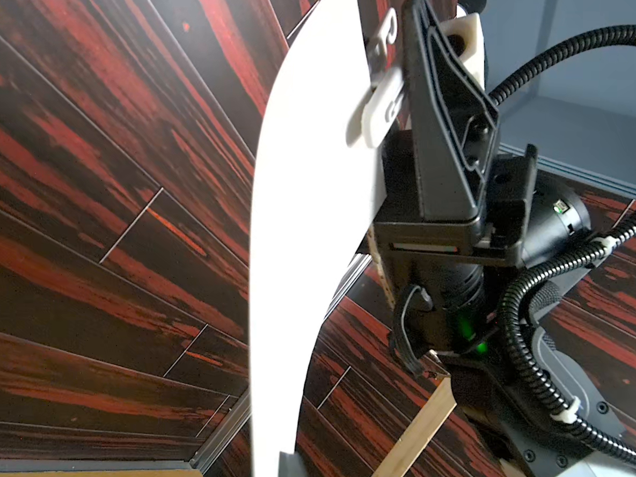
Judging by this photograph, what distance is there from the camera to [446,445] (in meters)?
0.641

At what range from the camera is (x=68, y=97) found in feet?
0.959

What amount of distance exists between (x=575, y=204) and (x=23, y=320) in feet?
1.552

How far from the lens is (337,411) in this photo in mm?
712

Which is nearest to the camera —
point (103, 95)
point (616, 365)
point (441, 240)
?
point (441, 240)

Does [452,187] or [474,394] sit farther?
[474,394]

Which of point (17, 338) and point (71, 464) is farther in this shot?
point (71, 464)

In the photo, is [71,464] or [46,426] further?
[71,464]

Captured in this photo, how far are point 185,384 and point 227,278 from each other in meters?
0.206

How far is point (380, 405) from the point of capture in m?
0.697

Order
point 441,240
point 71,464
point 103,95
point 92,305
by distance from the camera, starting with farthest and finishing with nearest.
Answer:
point 71,464 > point 92,305 > point 103,95 > point 441,240

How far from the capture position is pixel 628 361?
634 millimetres

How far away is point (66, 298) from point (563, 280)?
1.459 ft

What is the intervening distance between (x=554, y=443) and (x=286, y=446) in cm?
21.0

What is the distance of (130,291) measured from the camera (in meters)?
0.425

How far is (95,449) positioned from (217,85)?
0.535 metres

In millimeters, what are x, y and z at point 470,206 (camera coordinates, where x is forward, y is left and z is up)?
(156, -60, 11)

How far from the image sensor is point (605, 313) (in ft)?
2.213

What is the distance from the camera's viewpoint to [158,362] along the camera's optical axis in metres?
0.524

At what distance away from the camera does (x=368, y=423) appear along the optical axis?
689 mm

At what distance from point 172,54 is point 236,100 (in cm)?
9.1

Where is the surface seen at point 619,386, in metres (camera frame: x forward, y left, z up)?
(0.622, -0.467, -0.221)

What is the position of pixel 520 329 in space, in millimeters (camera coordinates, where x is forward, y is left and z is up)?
(210, -108, -47)
